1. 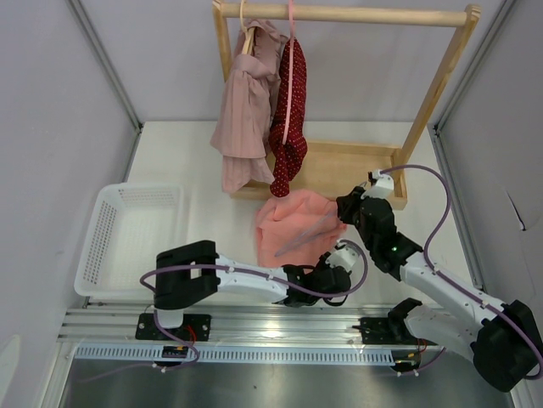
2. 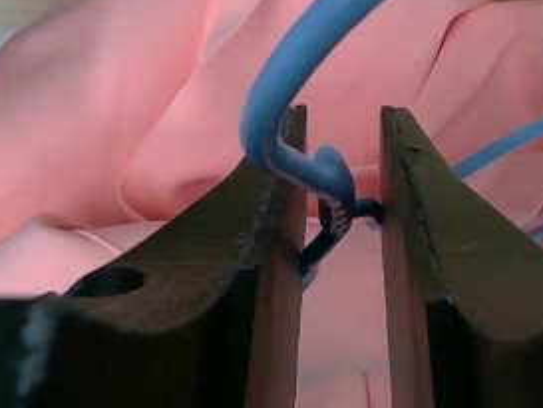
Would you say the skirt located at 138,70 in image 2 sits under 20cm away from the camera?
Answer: no
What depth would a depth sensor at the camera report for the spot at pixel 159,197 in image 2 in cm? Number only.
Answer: 29.3
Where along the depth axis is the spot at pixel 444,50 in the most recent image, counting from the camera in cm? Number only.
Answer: 27.4
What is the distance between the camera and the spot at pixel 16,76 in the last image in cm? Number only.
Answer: 28.5
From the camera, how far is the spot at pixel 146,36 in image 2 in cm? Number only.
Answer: 28.0
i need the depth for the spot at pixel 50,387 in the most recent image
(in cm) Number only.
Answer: 4.1
